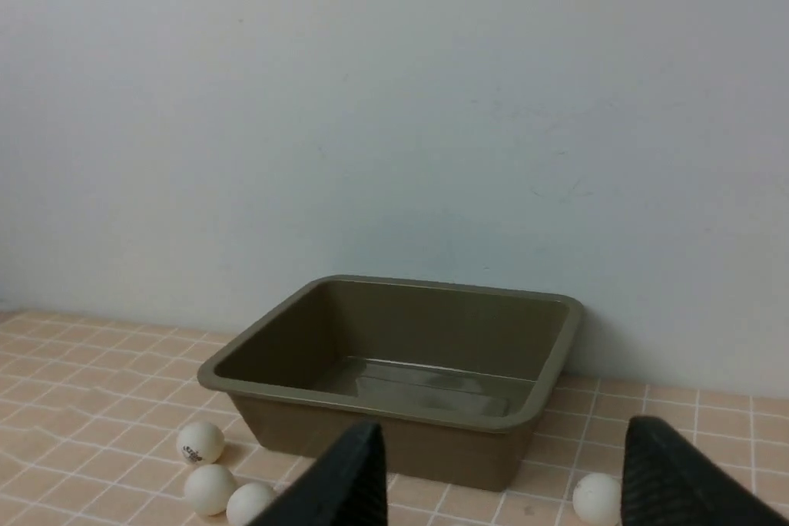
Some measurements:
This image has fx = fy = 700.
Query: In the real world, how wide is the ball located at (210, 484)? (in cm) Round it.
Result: 4
